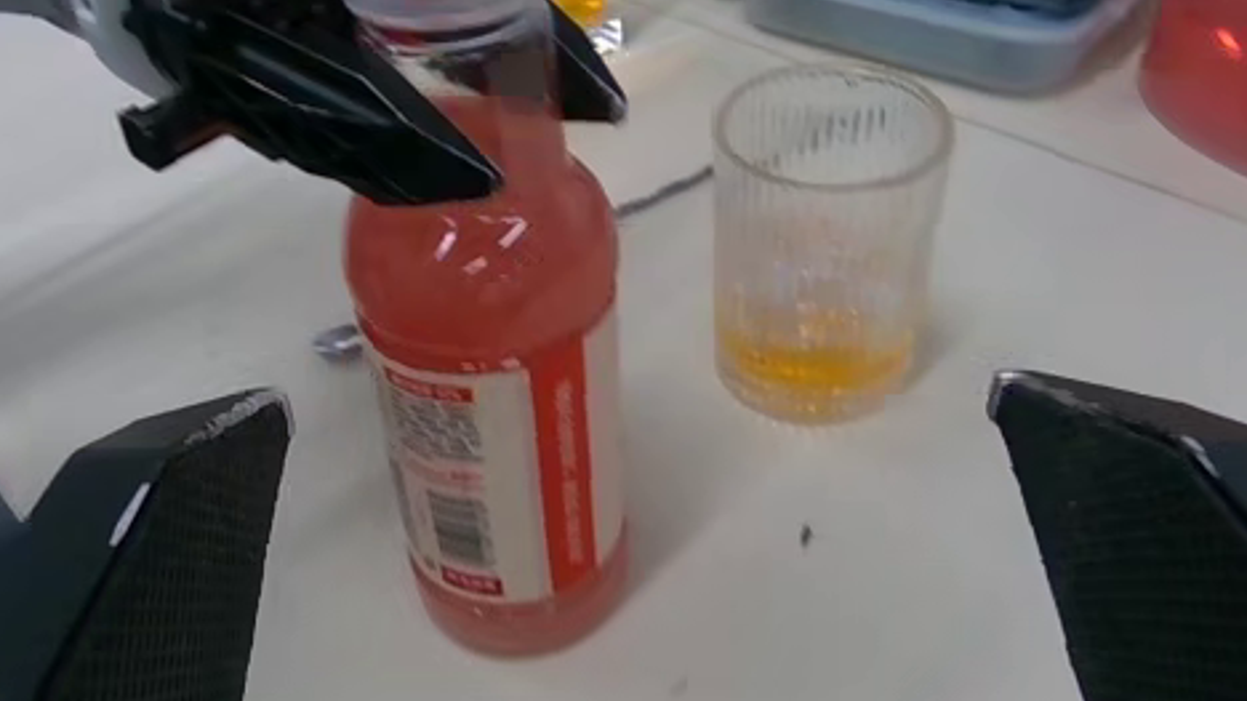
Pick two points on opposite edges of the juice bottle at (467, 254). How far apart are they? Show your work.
True size ≈ 5.8 cm
Endpoints: (344, 259), (616, 250)
Apparent size = √((616 − 344)² + (259 − 250)²) = 272 px
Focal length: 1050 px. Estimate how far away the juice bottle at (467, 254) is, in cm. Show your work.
Distance from the camera = focal length × true size / apparent size = 1050 × 5.8 / 272 = 22.4 cm
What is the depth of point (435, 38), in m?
0.18
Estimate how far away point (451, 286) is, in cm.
21.2
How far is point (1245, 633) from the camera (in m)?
0.07
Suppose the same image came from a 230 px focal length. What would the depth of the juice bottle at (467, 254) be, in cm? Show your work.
Distance from the camera = focal length × true size / apparent size = 230 × 5.8 / 272 = 4.9 cm
